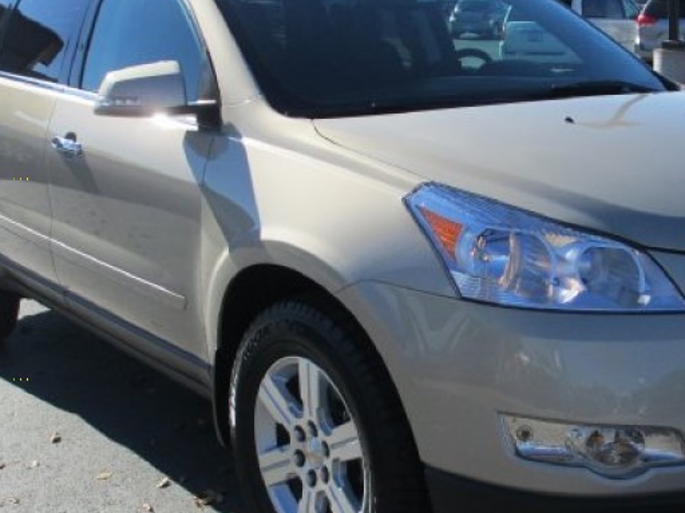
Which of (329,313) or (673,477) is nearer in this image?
(673,477)

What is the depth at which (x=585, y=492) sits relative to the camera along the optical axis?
262 cm

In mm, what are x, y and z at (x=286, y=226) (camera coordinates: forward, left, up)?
(3184, 151, 84)

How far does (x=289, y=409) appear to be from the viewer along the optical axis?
10.9 ft

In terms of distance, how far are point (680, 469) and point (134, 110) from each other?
1958 millimetres

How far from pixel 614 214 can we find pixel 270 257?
3.23ft

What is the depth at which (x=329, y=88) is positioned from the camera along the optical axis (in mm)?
3633

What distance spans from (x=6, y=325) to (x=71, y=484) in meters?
1.76

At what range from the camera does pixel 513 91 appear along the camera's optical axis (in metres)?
3.81

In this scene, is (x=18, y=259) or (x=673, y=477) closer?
(x=673, y=477)

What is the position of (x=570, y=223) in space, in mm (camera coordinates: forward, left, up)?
(2721, -547, 78)

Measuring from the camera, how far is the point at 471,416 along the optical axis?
270cm

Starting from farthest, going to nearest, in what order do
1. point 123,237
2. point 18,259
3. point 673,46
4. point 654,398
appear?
point 673,46
point 18,259
point 123,237
point 654,398

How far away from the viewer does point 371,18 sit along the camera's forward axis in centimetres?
404

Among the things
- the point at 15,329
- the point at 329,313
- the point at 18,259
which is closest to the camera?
the point at 329,313

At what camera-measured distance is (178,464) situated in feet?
14.5

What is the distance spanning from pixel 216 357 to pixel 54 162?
132 centimetres

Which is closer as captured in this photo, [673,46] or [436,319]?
[436,319]

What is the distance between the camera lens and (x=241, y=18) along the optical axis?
12.4ft

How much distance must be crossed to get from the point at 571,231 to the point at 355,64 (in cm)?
133

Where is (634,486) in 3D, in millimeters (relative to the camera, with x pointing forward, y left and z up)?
(2611, -671, -530)

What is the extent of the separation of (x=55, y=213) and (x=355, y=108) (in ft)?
5.21

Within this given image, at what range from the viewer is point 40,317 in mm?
6567
